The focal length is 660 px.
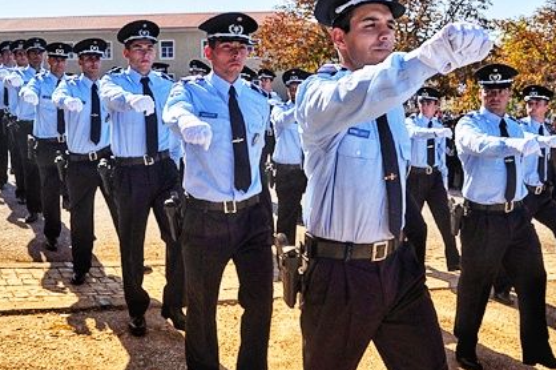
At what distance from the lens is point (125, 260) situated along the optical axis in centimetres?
567

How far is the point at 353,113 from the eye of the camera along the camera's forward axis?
251 centimetres

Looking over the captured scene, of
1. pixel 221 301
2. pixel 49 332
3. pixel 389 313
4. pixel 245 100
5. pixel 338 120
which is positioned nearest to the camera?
pixel 338 120

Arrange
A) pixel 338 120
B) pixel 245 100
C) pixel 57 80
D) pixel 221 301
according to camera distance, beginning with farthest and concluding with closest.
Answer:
pixel 57 80 → pixel 221 301 → pixel 245 100 → pixel 338 120

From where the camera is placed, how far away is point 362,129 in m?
2.98

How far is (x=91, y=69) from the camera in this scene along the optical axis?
7.27 m

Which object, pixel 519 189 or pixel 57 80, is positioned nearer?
pixel 519 189

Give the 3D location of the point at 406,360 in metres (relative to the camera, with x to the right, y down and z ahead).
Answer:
(0.59, 0.80, 3.01)

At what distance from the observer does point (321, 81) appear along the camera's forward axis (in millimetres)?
2773

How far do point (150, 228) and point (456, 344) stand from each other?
5.61m

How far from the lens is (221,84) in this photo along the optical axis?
4.57 meters

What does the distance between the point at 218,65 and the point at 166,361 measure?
7.56 ft

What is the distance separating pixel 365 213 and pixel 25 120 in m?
8.80

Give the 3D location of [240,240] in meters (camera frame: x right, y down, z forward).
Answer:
(-0.25, 0.37, 4.38)

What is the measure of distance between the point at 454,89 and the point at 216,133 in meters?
20.7

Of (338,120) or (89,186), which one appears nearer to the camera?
(338,120)

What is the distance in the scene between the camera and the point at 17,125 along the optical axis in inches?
418

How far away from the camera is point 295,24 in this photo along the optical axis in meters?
25.5

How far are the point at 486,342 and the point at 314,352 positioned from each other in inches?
136

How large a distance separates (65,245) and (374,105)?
693cm

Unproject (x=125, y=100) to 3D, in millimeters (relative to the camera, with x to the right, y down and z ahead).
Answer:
(-1287, -713, 5549)

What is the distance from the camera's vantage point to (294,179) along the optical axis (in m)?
8.67

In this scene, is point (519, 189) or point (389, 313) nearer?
point (389, 313)
